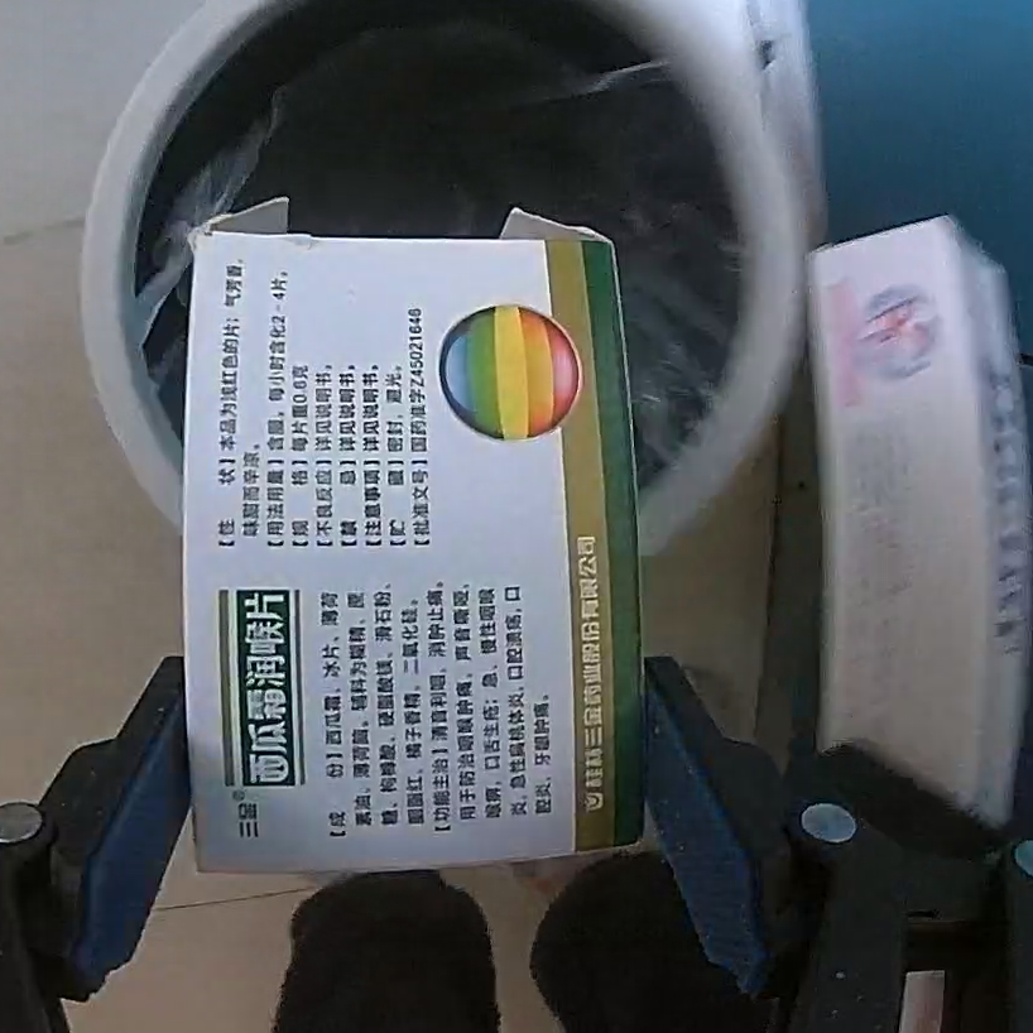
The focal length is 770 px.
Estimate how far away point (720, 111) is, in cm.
23.1
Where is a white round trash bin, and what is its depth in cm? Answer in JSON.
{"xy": [341, 42], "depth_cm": 26.3}
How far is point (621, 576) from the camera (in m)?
0.111
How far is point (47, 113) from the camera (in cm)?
41.8
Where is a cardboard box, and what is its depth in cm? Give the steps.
Position in the image: (411, 549)
Edge pixels: (185, 543), (635, 536)
Size in pixels = √((635 − 185)² + (543 − 536)²) = 450 px
Real size ≈ 6.6 cm
Distance from the camera = focal length × real size / size in pixels = 770 × 6.6 / 450 = 11.3 cm
